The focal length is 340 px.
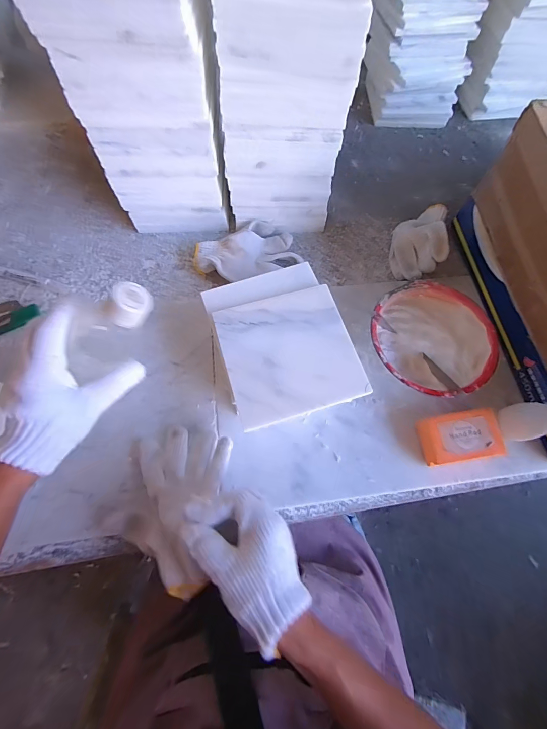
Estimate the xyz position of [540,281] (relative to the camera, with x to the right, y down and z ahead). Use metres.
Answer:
(0.327, -0.103, 0.395)

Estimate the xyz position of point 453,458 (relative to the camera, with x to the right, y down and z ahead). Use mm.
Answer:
(219, 112, 406)

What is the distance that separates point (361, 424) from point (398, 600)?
35.51 inches

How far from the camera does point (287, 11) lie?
306 mm

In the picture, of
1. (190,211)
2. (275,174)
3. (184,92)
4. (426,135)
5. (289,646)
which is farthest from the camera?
(426,135)

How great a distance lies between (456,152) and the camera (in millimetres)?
653

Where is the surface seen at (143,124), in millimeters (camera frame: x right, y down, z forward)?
(-157, -295, 401)

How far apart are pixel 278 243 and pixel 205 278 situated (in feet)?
0.44

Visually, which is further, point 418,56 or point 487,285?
point 418,56

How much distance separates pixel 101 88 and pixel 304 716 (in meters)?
0.64

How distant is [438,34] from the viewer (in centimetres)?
57.1

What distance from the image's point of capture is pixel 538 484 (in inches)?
45.20

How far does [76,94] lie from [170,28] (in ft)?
0.44

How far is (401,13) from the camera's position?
21.08 inches

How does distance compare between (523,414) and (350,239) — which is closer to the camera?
(523,414)

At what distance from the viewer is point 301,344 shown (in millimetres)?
409

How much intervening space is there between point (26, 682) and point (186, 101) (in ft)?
4.76

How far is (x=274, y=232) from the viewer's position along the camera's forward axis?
0.56 m

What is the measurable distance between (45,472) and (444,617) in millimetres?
1195

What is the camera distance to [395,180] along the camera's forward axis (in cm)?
63.3

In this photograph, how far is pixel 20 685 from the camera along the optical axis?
992 millimetres

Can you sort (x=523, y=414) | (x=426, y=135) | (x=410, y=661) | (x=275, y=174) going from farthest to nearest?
(x=410, y=661) → (x=426, y=135) → (x=275, y=174) → (x=523, y=414)

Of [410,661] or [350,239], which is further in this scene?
[410,661]
